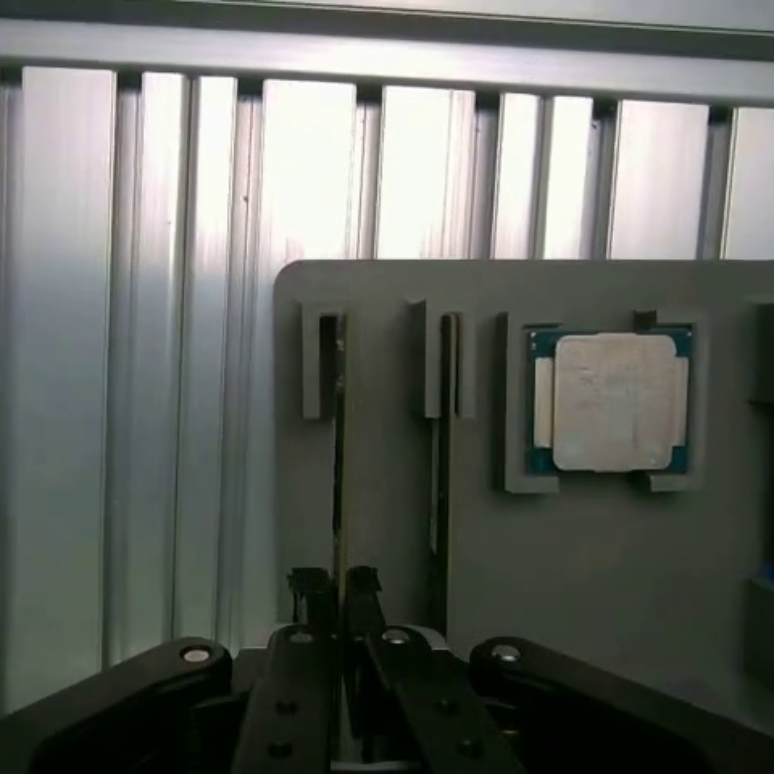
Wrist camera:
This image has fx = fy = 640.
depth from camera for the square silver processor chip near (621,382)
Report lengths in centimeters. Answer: 19.6
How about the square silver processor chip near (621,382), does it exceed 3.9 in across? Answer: No
